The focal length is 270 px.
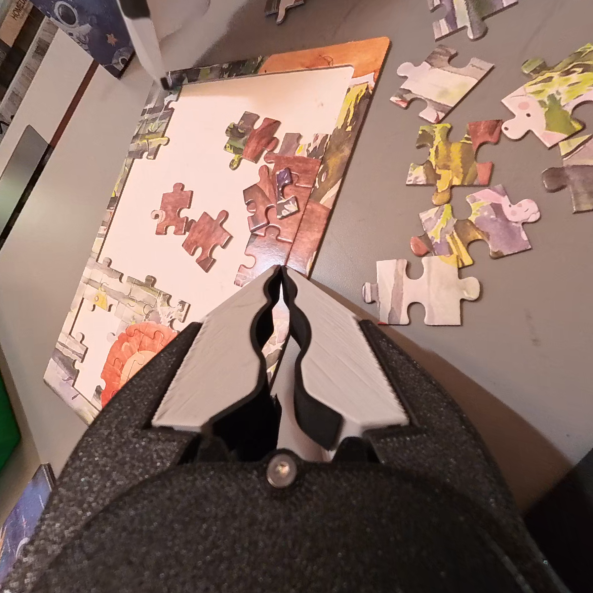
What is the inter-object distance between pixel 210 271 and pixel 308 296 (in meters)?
0.096

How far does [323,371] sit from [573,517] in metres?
0.094

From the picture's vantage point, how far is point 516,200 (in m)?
0.119

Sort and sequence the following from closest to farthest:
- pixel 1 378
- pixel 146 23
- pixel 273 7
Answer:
pixel 146 23
pixel 273 7
pixel 1 378

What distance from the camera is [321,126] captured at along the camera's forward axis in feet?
0.538

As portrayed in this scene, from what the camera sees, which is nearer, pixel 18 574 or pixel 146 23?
pixel 18 574

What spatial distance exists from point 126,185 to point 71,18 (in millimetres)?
158

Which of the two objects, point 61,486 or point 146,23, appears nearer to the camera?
point 61,486

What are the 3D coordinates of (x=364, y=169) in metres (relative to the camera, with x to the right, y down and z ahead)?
(0.037, -0.069, 0.148)

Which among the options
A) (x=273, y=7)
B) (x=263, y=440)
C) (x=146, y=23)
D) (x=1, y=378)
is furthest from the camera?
(x=1, y=378)

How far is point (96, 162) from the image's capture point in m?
0.267

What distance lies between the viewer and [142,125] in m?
0.243

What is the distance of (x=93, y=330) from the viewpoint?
223mm

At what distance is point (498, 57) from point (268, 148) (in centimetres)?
12.4

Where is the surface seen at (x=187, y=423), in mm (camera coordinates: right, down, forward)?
(-26, 30, 63)

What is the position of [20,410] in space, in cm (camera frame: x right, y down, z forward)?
(-26.3, 10.8, 24.7)

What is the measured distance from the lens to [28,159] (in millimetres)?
339

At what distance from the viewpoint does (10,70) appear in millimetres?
2375

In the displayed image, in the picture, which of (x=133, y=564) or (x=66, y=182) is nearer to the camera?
(x=133, y=564)

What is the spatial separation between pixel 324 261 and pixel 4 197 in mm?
474

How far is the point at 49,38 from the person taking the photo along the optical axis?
2218 millimetres

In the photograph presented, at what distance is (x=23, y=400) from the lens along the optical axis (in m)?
0.248

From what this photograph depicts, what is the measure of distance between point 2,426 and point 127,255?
0.196 m
